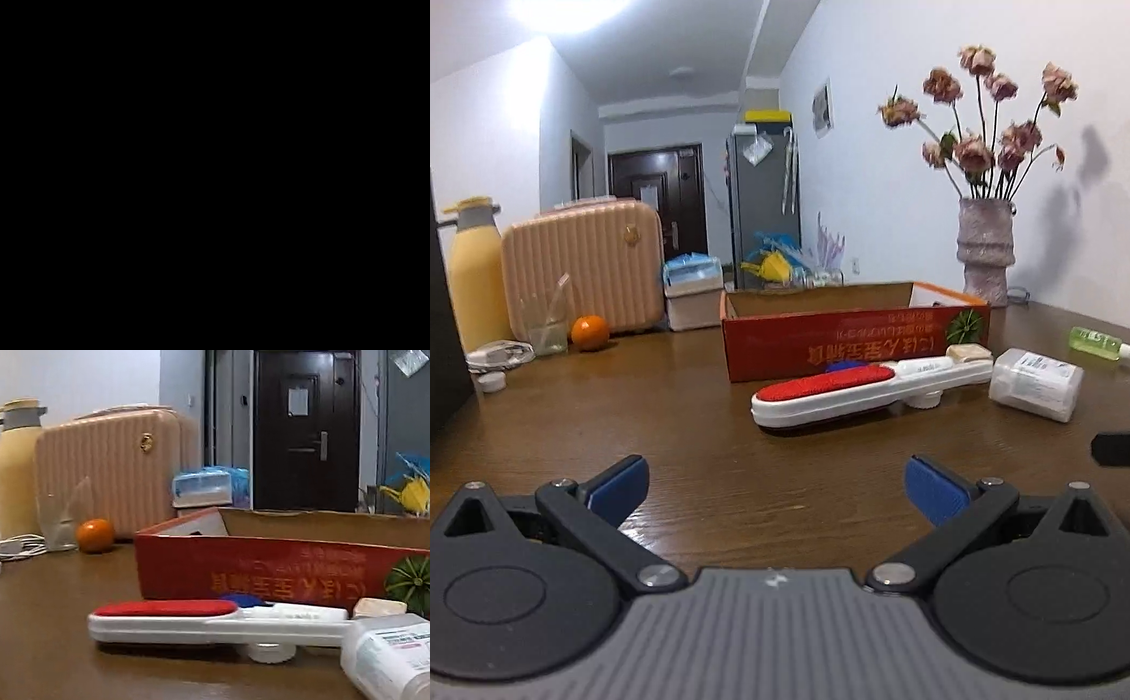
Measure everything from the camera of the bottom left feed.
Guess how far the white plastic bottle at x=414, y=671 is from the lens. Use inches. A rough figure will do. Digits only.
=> 8
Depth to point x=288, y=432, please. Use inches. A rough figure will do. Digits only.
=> 198
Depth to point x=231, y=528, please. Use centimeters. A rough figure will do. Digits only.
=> 68
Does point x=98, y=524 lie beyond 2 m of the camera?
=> No
